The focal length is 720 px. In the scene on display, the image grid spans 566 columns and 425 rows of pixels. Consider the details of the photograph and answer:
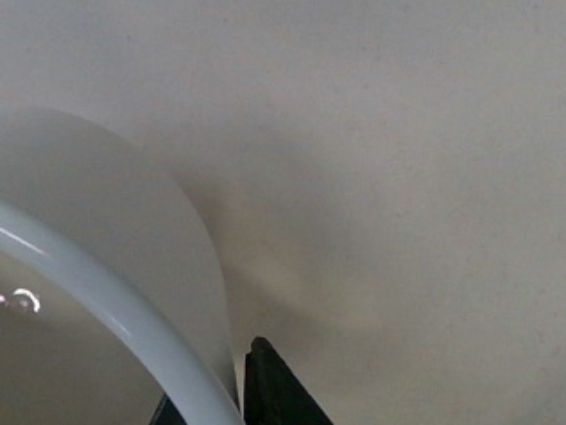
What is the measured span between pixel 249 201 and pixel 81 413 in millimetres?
64

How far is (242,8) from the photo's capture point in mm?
167

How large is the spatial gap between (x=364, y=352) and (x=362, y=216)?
0.110ft

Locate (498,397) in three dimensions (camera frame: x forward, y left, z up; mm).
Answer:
(187, -53, -46)

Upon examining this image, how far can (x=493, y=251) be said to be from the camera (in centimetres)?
18.3

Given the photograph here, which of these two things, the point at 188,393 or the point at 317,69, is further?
the point at 317,69

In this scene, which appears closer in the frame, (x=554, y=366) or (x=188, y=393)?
(x=188, y=393)

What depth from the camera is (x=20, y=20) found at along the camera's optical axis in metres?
0.158

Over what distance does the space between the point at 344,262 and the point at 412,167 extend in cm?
2.8

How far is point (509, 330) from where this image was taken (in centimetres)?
18.6

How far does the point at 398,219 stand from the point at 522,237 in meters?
0.031

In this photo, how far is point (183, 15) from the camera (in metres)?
0.164

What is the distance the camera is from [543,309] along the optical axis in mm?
187

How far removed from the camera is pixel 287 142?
0.171 m

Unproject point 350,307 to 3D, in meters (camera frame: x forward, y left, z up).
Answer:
(0.178, -0.016, -0.023)

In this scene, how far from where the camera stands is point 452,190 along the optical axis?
18.0cm

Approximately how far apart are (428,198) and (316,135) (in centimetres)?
3.1

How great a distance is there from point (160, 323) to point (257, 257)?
106 mm

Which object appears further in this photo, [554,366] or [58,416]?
[554,366]

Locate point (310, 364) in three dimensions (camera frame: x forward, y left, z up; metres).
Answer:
(0.177, -0.006, -0.037)

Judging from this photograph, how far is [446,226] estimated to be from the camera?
0.180 metres

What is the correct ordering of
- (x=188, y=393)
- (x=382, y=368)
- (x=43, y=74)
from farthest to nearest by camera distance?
(x=382, y=368) > (x=43, y=74) > (x=188, y=393)

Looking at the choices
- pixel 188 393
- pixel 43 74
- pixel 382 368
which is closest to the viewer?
pixel 188 393
